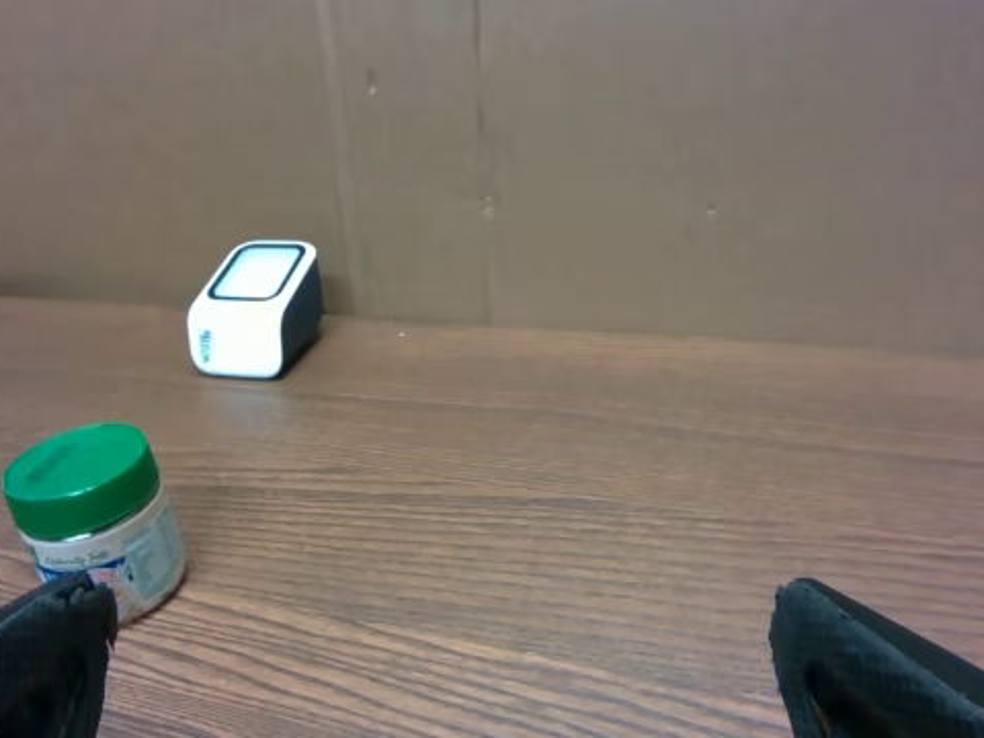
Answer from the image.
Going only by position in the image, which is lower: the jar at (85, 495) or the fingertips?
The fingertips
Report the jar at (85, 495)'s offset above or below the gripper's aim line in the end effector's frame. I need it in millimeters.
105 millimeters down
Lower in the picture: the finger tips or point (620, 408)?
The finger tips
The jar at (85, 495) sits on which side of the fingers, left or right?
Left
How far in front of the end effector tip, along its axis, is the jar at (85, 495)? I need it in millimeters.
174 millimeters
